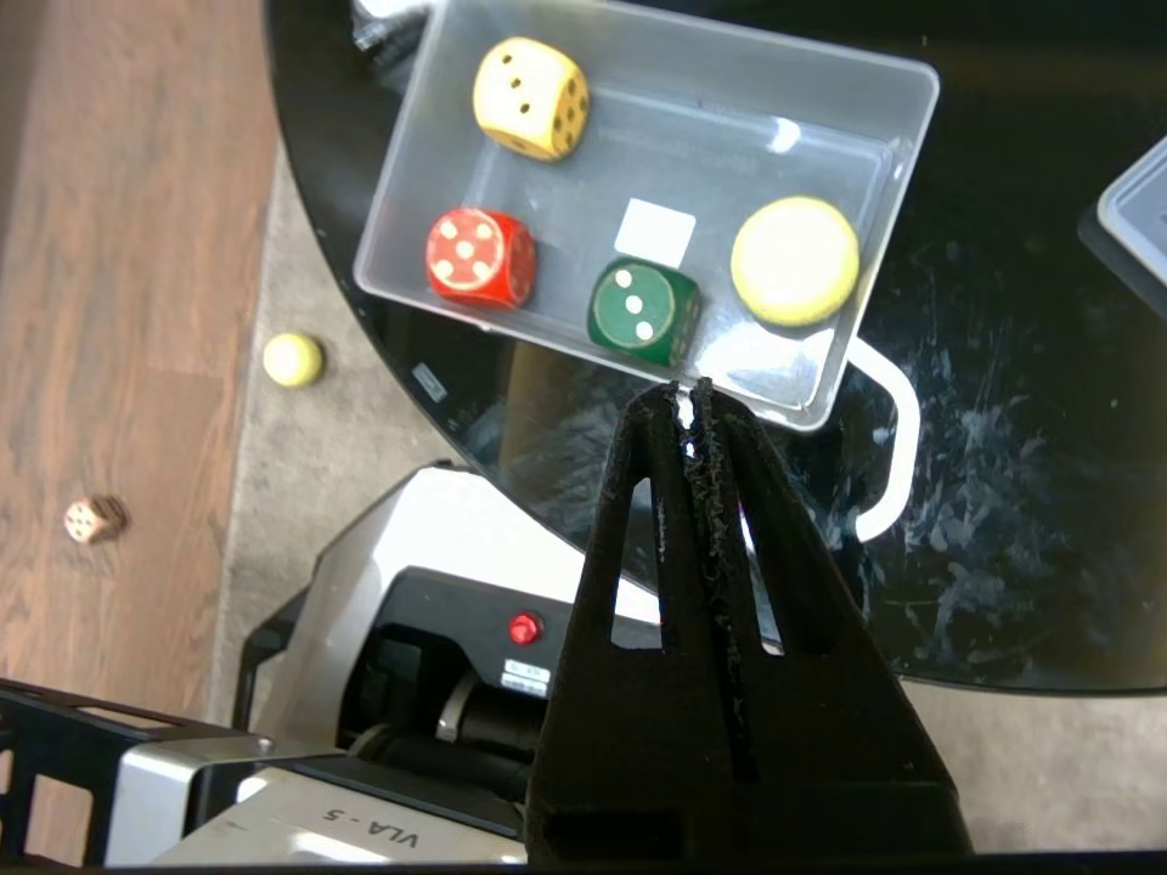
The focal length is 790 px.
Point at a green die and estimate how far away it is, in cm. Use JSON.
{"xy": [643, 309], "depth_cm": 40.9}
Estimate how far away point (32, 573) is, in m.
1.134
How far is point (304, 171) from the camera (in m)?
0.516
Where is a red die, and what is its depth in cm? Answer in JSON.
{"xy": [478, 254], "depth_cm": 43.1}
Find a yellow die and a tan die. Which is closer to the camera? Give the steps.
Yellow die: pixel (533, 96), depth ≈ 42.1 cm
Tan die: pixel (95, 520), depth ≈ 104.2 cm
Compare the depths: 42.1 < 104.2
Closer: yellow die
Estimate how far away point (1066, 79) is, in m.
0.406
